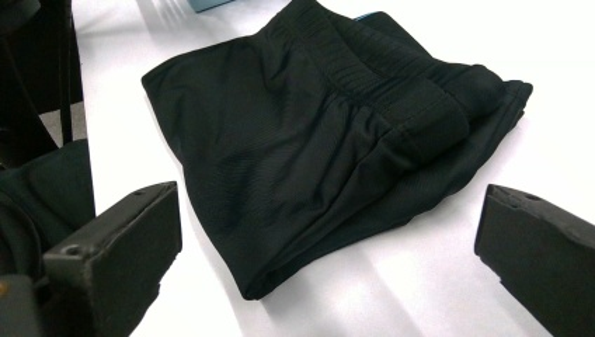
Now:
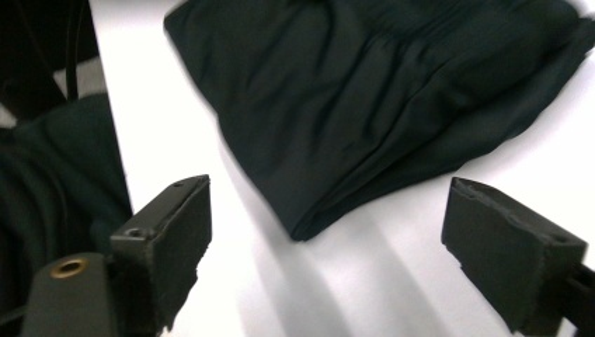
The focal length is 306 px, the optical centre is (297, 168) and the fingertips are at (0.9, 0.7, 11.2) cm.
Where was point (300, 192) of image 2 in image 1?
[253, 252]
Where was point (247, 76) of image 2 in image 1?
[215, 134]
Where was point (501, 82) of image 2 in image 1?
[438, 146]
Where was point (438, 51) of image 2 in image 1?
[382, 119]
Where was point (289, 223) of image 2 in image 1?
[242, 284]
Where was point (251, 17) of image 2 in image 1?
[221, 76]
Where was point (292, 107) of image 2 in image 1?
[251, 168]
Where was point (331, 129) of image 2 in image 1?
[286, 191]
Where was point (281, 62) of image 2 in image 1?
[245, 121]
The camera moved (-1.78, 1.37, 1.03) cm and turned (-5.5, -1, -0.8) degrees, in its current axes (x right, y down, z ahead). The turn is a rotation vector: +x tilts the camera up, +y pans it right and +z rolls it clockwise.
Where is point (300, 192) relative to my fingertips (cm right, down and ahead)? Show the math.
In image 1: (253, 252)
Lens distortion: small
Corrected for the turn = (253, 252) rotated by (5.5, 1, 0.8) degrees = (258, 220)
Parallax in x = 258 - 300 = -42 px
Pixels from centre = 258 - 297 = -39 px
Depth = (focal length × move right - pixels from centre × move ahead) / parallax = (306 × (-1.78) - (-39) × 1.03) / (-42) = (-544.68 - (-40.17)) / (-42) = -504.51 / (-42) = 12.0 cm
Right of the camera = (x - centre x) × depth / focal length = (300 - 297) × 12.0 / 306 = 0.1 cm
Down from the camera = (y - centre y) × depth / focal length = (192 - 168) × 12.0 / 306 = 0.9 cm
Offset = (right, down, depth) - fingertips = (0.1, 0.9, 12.0) - (0.9, 0.7, 11.2) = (-0.8, 0.2, 0.8) cm
If I closed now, would that point be between the fingertips? maybe
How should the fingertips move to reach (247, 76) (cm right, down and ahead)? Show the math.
In image 1: (215, 134)
Lens distortion: small
Corrected for the turn = (215, 134) rotated by (5.5, 1, 0.8) degrees = (220, 103)
Parallax in x = 220 - 247 = -27 px
Pixels from centre = 220 - 297 = -77 px
Depth = (focal length × move right - pixels from centre × move ahead) / parallax = (306 × (-1.78) - (-77) × 1.03) / (-27) = (-544.68 - (-79.31)) / (-27) = -465.37 / (-27) = 17.2 cm
Right of the camera = (x - centre x) × depth / focal length = (247 - 297) × 17.2 / 306 = -2.8 cm
Down from the camera = (y - centre y) × depth / focal length = (76 - 168) × 17.2 / 306 = -5.2 cm
Offset = (right, down, depth) - fingertips = (-2.8, -5.2, 17.2) - (0.9, 0.7, 11.2) = (-3.7, -5.9, 6.0) cm
If I closed now, would that point be between the fingertips? no
